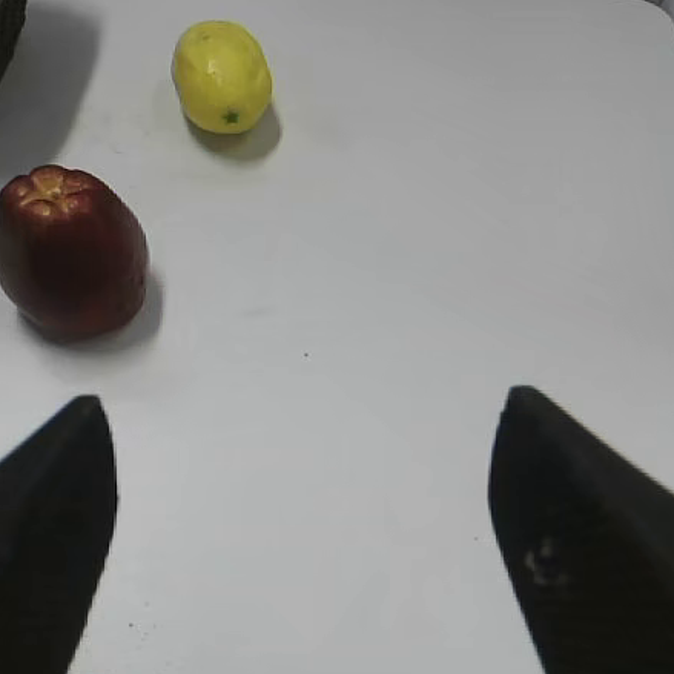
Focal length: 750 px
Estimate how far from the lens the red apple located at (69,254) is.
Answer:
Somewhere near 34.3 cm.
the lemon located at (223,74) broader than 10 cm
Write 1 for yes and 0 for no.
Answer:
0
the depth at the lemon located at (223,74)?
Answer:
45.8 cm or so.
